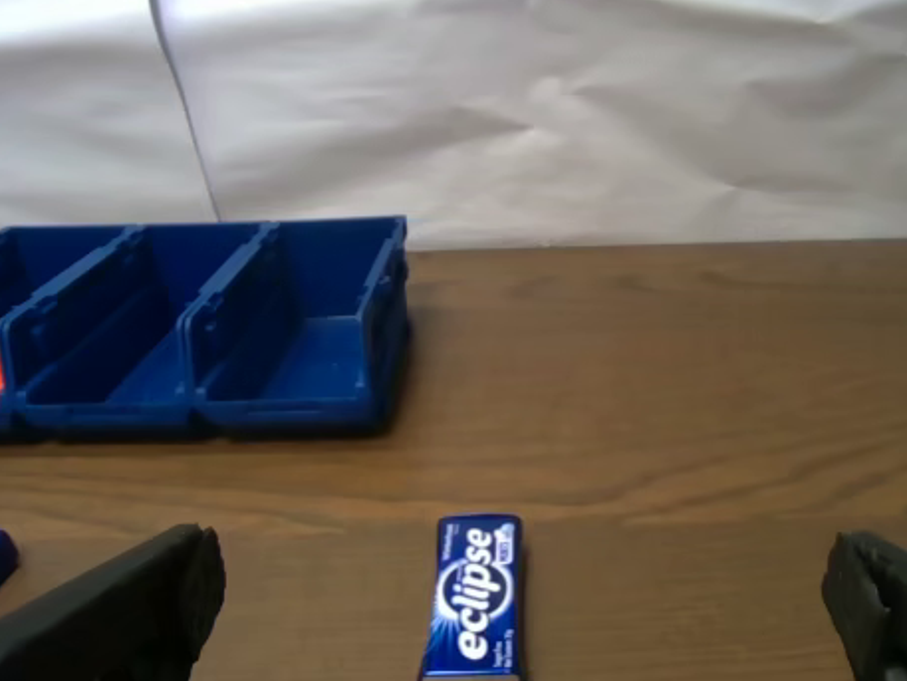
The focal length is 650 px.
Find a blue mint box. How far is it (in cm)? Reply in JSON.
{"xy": [475, 634], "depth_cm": 24.7}
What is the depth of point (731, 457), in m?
0.360
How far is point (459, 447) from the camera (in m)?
0.372
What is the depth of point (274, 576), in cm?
29.7
